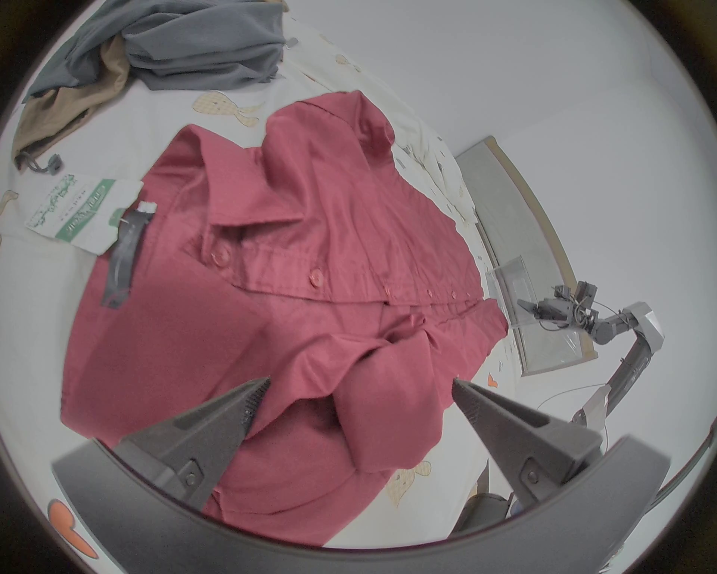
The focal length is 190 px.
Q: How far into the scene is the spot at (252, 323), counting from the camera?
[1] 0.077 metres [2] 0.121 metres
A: 1
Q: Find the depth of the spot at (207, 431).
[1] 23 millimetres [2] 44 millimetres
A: 2
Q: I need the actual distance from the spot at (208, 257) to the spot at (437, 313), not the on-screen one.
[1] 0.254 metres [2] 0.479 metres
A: 1
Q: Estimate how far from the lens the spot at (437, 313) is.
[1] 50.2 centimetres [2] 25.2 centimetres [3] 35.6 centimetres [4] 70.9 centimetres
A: 2
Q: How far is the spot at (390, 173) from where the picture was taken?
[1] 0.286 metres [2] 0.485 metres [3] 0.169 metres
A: 1
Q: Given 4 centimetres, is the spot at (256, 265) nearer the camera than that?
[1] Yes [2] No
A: 2
